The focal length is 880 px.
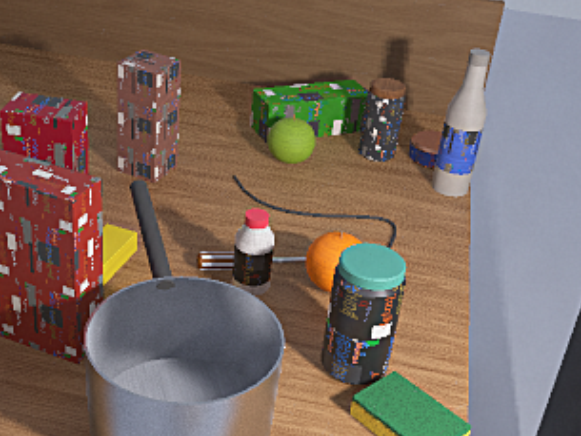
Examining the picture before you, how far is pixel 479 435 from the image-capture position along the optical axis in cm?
228.1

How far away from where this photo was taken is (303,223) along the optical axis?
1.304 metres

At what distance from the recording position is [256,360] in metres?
0.972

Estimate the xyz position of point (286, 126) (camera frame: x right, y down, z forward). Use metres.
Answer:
(-0.007, -0.146, 1.421)

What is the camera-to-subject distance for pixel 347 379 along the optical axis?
3.297 feet

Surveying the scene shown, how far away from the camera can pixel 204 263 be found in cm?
116.4

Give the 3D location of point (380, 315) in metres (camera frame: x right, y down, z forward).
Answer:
(0.096, 0.105, 0.957)

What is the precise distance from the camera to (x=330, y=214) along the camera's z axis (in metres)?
1.326

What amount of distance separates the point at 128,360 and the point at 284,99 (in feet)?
2.149

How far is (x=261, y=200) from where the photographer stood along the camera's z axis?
52.68 inches

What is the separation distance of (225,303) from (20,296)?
0.753ft

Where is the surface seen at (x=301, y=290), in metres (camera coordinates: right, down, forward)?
(0.015, 0.095, 1.161)

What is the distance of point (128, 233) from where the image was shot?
1.180m

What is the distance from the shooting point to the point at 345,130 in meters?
1.575
